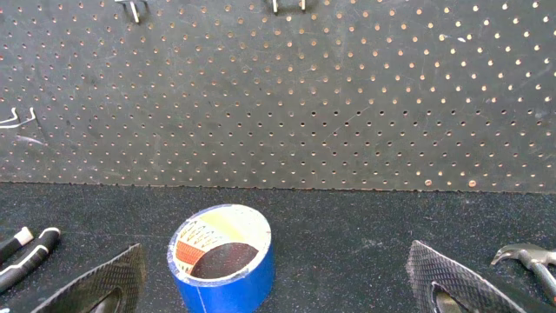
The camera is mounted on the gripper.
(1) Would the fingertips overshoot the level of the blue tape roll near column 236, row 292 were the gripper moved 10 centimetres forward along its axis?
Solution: Yes.
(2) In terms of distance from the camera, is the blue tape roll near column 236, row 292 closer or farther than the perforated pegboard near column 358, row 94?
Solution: Closer.
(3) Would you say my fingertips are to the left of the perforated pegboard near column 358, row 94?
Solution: Yes.
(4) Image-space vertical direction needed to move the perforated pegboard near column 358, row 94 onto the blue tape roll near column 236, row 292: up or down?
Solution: Down.
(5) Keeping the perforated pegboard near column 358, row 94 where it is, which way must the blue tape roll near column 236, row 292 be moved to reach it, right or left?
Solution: Right.
